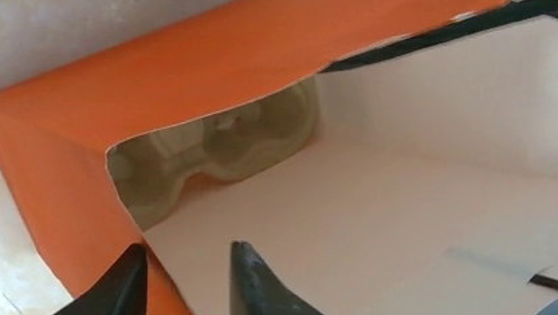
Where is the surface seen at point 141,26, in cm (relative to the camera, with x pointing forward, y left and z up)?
(39.1, 9.4, 9.0)

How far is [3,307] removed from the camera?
1.184ft

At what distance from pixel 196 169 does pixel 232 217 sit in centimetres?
5.5

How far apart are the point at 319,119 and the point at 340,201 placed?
0.349 ft

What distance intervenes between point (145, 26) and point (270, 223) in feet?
0.531

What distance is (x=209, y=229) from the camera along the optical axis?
0.358 meters

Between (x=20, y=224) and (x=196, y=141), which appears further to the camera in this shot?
(x=196, y=141)

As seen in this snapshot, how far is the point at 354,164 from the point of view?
1.290ft

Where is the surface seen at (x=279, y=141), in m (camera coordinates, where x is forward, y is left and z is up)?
(0.439, 0.001, 0.012)

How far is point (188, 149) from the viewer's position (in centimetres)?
40.2

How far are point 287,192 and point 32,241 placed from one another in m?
0.173

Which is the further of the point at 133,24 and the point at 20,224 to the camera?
the point at 133,24

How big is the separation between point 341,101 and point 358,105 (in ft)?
0.058

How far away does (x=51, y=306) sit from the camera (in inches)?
14.97

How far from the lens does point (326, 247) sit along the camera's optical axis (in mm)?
308

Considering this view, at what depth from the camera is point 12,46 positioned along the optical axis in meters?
0.343

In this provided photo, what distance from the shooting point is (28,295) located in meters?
0.370

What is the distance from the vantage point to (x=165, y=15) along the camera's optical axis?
0.401 m

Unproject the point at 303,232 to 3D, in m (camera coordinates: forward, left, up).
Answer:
(0.329, -0.013, -0.042)

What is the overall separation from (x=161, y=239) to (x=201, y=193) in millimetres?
56
